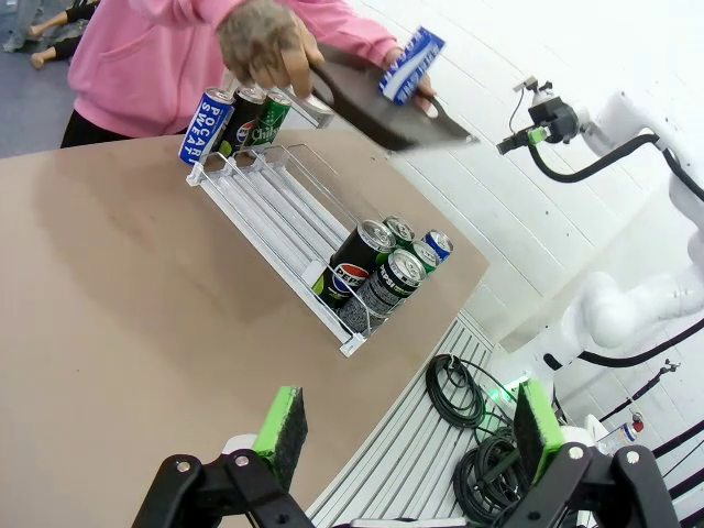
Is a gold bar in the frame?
No
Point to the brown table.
(131, 307)
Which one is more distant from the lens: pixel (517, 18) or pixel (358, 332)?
Pixel (517, 18)
